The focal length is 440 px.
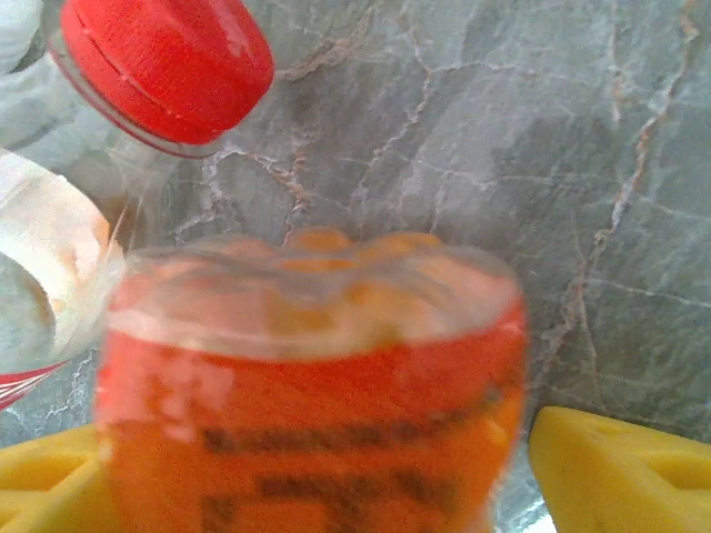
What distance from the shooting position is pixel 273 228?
0.108 meters

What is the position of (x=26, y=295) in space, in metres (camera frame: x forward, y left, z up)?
(0.092, 0.071, -0.007)

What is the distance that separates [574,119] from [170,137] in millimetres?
70

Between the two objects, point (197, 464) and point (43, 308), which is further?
point (43, 308)

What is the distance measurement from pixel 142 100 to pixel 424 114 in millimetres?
52

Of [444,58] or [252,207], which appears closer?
[444,58]

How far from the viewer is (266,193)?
0.107 m

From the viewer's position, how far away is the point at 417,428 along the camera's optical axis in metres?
0.072

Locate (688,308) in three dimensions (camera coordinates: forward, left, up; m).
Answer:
(0.076, -0.058, -0.008)

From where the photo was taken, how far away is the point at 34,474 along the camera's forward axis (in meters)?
0.069

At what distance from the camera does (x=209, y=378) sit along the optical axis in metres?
0.071

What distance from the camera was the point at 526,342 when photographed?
0.089m

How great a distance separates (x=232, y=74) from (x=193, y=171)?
5.5 centimetres

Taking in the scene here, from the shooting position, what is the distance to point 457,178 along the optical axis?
0.088 m

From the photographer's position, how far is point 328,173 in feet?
0.326

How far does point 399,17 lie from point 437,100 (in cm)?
1.9
